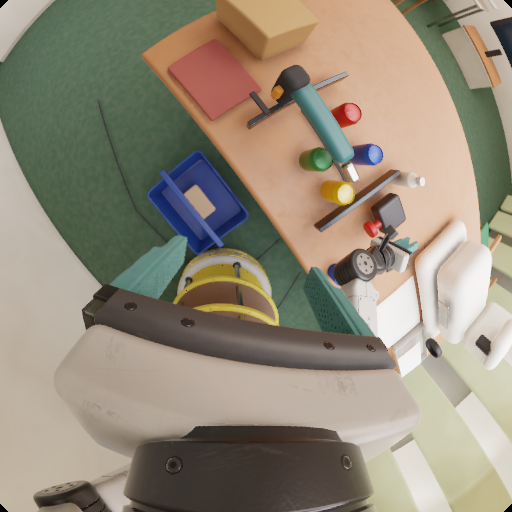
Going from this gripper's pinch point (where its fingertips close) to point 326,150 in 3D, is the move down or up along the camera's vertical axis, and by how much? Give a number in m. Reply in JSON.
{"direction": "up", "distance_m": 0.247}

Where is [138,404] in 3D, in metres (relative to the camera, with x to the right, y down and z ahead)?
(-0.025, 0.032, 0.033)

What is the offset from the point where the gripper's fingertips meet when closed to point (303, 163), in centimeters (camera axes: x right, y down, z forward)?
(12.6, -23.8, 30.7)

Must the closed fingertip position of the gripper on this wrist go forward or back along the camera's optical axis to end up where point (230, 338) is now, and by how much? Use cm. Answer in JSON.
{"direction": "back", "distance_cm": 12.2}

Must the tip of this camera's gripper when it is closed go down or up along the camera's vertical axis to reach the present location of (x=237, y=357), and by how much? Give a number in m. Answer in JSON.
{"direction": "down", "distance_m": 0.022}

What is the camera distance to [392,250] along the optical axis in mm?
436

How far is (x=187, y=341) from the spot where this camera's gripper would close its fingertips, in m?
0.130

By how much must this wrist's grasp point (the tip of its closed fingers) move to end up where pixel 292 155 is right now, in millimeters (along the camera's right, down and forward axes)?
(105, -276, 339)

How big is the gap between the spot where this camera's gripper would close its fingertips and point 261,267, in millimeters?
1186

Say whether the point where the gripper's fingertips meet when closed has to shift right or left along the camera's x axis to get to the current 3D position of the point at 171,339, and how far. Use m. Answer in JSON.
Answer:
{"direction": "left", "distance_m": 0.017}

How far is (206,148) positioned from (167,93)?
461 millimetres

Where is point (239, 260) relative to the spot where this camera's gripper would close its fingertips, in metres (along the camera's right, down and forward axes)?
(-0.086, 0.018, 1.029)

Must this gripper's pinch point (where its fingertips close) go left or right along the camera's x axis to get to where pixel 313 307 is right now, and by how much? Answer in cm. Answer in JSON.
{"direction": "right", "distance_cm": 5.2}

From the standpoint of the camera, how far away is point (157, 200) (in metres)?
1.093

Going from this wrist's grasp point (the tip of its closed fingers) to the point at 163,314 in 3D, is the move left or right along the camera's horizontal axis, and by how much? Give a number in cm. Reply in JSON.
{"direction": "left", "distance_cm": 2.3}

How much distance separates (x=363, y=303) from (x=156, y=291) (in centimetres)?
36.4

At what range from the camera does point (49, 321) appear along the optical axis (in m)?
0.788

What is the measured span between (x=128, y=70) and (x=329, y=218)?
60.17 inches

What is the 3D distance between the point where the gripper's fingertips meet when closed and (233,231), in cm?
117.7

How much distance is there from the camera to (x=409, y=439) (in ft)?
3.286
